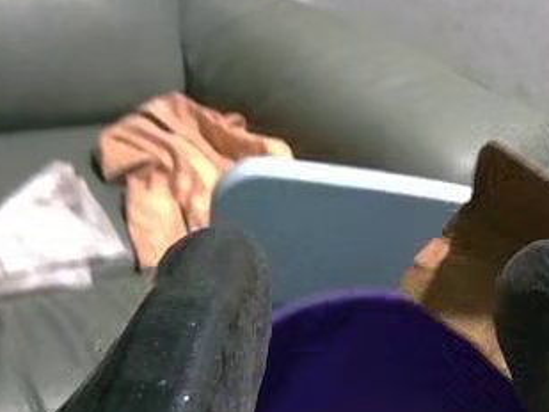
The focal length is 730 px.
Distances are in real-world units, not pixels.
Q: What's the straight distance from point [54, 336] over to point [375, 325]? Use a full sentence.
A: Measured in 3D, the distance from point [54, 336] to point [375, 325] is 290 mm.
Q: What's the straight distance from point [114, 155] over to point [546, 375]? Use a full sentence.
A: Measured in 3D, the distance from point [114, 155] to point [546, 375] is 790 mm.
Q: What's the straight distance from point [54, 295] over to point [39, 267]? Use a full sentence.
A: Measured in 3D, the distance from point [54, 295] to point [39, 267] is 49 mm.
Q: Find which of point [169, 322] and point [54, 295] lies farther from the camera. Use a full sentence.
A: Of point [169, 322] and point [54, 295], the one with the larger depth is point [54, 295].
Q: Estimate depth: point [39, 267]. Use a full sentence.
A: From the viewpoint of this photo, point [39, 267] is 700 mm away.
Q: what is distance of point [114, 155] to the camera
Tell me briefly.
A: From the lens, point [114, 155] is about 843 mm away.
Q: Estimate the distance between the camera and point [375, 325]. Tell me briefly.
A: In camera coordinates, point [375, 325] has a depth of 448 mm.
Q: Which is farther from the spot the photo was taken from, point [54, 336] or point [546, 375]? Tell me briefly.
A: For point [54, 336] versus point [546, 375], the deeper object is point [54, 336].
